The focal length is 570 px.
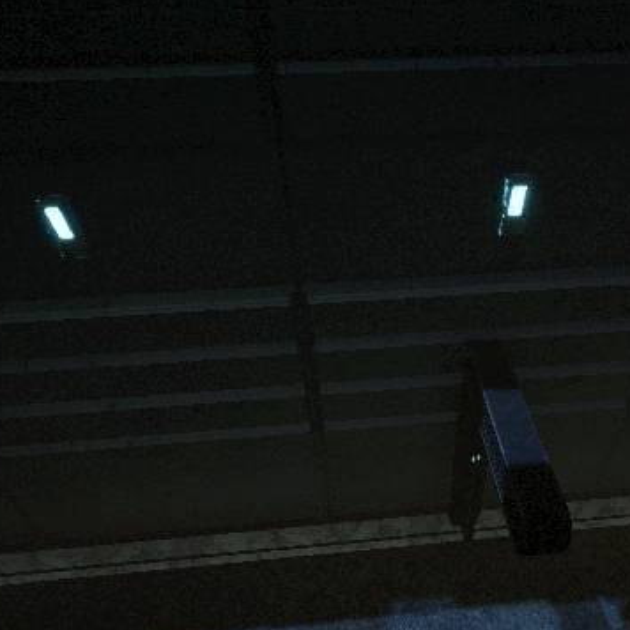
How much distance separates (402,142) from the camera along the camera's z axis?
24.4 ft

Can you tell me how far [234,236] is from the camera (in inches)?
326

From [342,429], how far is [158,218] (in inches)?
187

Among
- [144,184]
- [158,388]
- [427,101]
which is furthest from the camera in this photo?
[158,388]

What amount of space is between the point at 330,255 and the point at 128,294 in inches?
124

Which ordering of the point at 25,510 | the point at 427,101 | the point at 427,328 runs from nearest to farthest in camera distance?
the point at 427,101 → the point at 427,328 → the point at 25,510

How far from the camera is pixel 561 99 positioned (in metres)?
6.84

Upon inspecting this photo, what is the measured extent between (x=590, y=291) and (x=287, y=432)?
5756mm

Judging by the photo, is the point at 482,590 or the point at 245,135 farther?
the point at 482,590

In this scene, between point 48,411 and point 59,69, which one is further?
point 48,411

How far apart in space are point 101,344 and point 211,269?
2123 millimetres

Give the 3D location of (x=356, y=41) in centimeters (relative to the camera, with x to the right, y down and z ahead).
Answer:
(50, -304, 660)

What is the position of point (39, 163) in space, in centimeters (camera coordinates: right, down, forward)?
(-333, -184, 778)

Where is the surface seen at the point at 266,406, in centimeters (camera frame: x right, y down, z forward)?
(-80, 160, 994)

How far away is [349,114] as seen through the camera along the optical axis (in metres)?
7.06

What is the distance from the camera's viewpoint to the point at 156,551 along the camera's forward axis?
12.1 metres

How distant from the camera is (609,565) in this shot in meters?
10.5

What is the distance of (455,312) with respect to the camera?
28.6ft

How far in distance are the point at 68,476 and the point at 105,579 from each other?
247 cm

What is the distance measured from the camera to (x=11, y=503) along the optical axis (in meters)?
11.8

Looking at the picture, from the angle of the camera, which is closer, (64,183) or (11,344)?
(64,183)

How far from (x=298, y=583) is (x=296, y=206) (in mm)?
7509

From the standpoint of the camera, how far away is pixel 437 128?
711 cm
